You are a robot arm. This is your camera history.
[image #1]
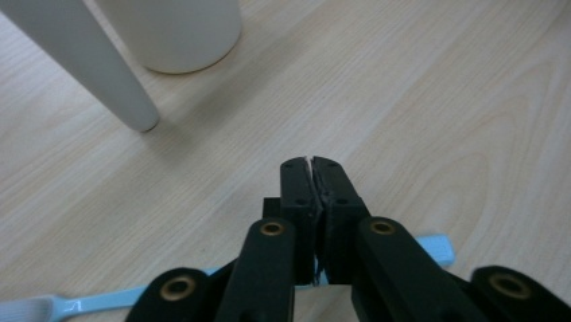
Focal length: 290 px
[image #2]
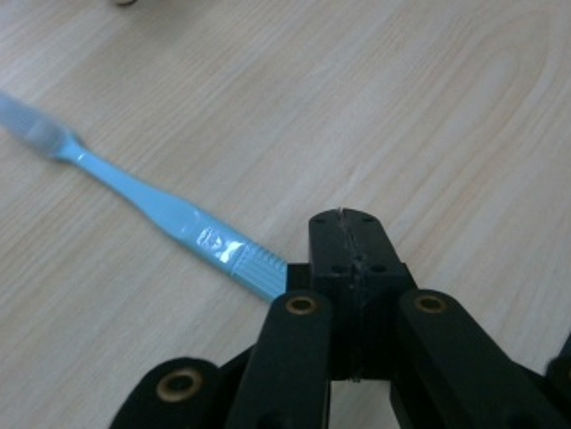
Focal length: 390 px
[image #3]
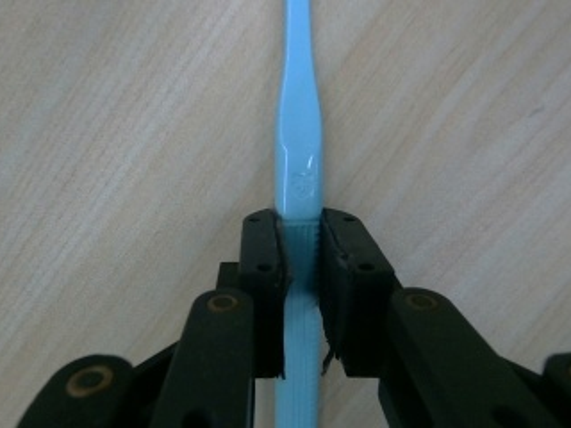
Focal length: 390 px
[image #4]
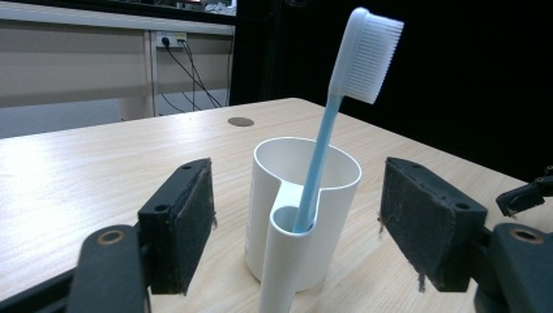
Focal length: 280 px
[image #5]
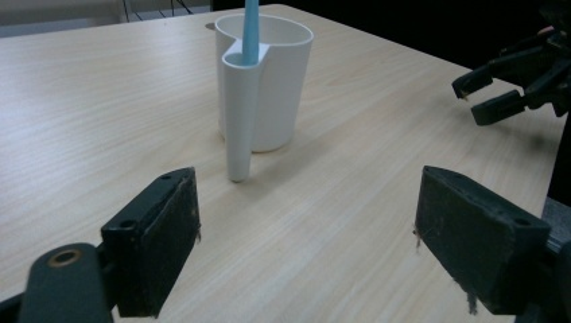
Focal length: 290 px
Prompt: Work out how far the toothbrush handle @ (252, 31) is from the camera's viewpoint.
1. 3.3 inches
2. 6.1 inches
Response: 2.

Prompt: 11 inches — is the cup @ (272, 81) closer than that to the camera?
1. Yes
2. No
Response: 1.

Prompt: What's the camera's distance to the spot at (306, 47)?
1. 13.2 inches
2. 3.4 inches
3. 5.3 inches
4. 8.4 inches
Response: 4.

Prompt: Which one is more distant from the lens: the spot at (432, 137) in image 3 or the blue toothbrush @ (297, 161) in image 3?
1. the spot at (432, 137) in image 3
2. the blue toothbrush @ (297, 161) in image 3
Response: 1.

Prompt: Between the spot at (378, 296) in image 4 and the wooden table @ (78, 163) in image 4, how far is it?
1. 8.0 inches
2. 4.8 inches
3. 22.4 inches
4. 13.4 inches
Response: 4.

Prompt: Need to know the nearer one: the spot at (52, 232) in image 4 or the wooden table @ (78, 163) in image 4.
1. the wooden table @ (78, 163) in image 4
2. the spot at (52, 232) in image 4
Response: 2.

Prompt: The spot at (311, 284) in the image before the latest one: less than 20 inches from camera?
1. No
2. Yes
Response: 2.

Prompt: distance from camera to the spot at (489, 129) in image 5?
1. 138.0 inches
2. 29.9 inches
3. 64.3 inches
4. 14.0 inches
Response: 4.

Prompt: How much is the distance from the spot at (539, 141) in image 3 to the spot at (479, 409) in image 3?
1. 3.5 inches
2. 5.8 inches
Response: 1.

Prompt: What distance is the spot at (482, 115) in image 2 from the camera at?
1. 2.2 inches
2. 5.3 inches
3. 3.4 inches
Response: 2.

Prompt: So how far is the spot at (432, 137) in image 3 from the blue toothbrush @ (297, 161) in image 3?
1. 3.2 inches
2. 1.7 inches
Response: 2.

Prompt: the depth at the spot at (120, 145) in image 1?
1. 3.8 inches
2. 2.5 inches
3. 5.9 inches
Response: 3.

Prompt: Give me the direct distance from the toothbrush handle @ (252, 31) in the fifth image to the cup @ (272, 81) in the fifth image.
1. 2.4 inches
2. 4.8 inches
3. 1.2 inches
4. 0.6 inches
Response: 1.

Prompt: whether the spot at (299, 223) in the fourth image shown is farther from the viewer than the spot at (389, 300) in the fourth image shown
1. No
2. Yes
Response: 1.

